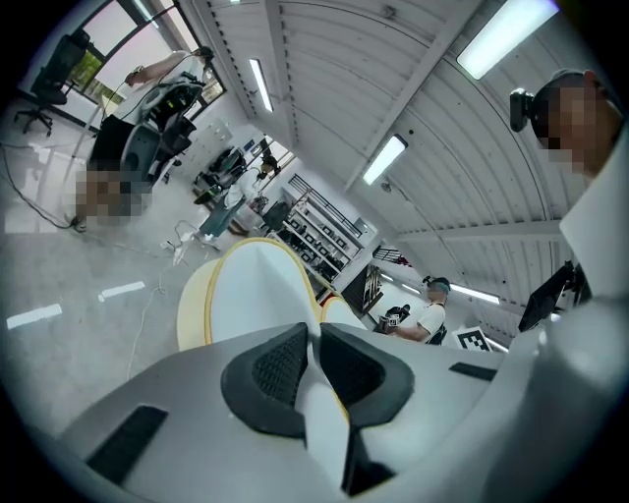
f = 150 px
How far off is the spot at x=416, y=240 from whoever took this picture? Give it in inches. 121.6in.
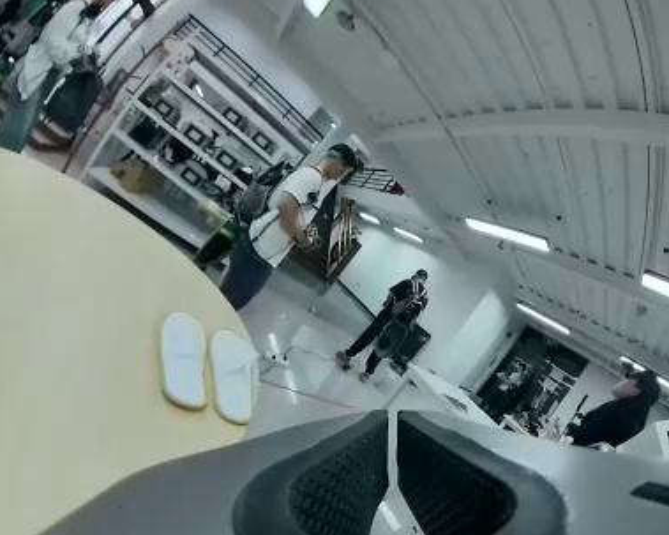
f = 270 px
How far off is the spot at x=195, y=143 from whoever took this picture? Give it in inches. 112.8in.
